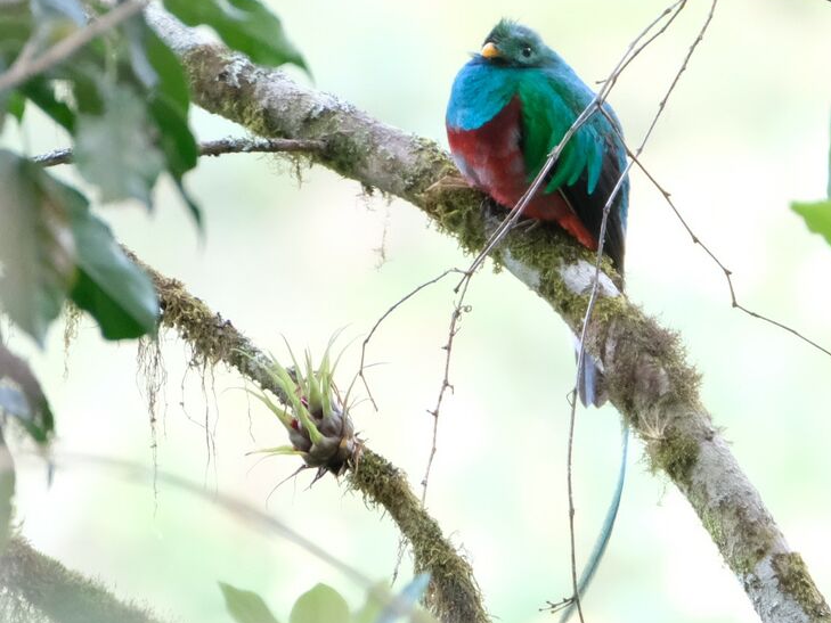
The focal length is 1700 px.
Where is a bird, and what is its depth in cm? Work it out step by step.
Position in the image: (521, 145)
Endpoints: (506, 18), (572, 612)
Apparent size = sqrt((572 - 506)^2 + (612 - 18)^2) = 598 px
Real size ≈ 53.7 cm
Depth = focal length * real size / apparent size = 1700 * 53.7 / 598 = 152.7 cm
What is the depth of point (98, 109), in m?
0.763
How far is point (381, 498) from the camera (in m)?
1.204
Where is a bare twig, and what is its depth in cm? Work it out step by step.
Position in the image: (211, 149)
Endpoints: (34, 158), (324, 142)
Apparent size = sqrt((324 - 34)^2 + (158 - 142)^2) = 290 px
Real size ≈ 21.7 cm
Depth = focal length * real size / apparent size = 1700 * 21.7 / 290 = 127.2 cm
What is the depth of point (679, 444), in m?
1.128
